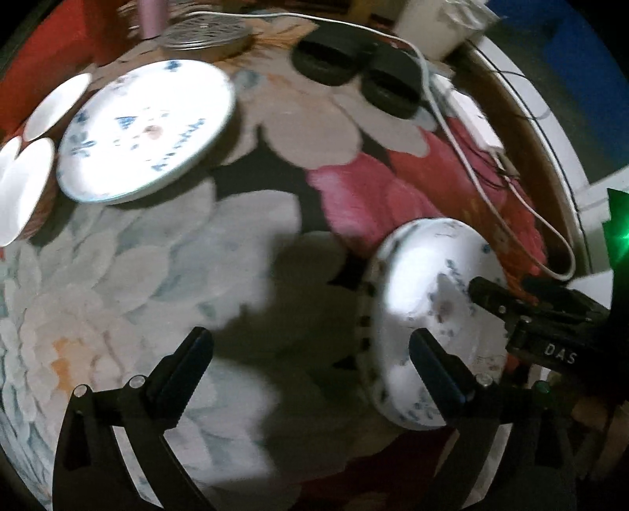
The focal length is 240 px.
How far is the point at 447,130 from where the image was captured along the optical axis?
0.939 ft

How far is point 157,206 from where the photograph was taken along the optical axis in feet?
0.557

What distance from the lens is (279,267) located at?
18.8cm

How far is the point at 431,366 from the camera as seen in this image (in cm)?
8.2

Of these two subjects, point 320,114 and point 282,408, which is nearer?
point 282,408

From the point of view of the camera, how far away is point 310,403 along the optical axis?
168mm

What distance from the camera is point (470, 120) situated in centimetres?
31.0

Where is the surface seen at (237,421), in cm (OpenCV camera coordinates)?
(-5.8, 12.4, 15.0)

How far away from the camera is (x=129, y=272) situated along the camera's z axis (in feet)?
0.502

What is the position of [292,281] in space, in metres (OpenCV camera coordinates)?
(-0.016, 0.016, 0.188)

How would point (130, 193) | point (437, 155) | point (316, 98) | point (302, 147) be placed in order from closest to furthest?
point (130, 193) < point (302, 147) < point (316, 98) < point (437, 155)

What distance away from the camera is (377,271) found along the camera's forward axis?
6.61 inches

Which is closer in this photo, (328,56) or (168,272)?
(168,272)

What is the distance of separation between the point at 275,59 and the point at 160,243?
11.32 inches

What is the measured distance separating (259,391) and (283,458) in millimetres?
67

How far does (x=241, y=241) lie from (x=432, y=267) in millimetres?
160

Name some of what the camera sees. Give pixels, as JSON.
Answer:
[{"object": "metal lid", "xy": [205, 35]}]

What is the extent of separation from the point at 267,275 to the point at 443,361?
5.47 inches
